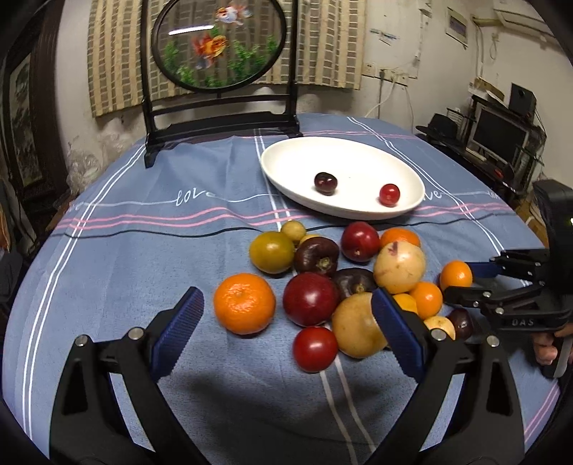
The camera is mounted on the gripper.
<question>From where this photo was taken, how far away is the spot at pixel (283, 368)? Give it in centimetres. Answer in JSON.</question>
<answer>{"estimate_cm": 13.3}</answer>
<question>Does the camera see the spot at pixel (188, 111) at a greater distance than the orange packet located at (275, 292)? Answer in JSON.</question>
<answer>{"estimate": null}</answer>
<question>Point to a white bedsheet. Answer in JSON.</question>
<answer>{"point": null}</answer>
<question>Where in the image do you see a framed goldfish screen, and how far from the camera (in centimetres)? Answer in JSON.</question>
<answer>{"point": [218, 43], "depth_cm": 33.4}</answer>
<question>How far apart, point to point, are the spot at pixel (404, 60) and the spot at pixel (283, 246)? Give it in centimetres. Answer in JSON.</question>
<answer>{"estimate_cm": 144.7}</answer>
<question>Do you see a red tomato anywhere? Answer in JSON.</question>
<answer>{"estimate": true}</answer>
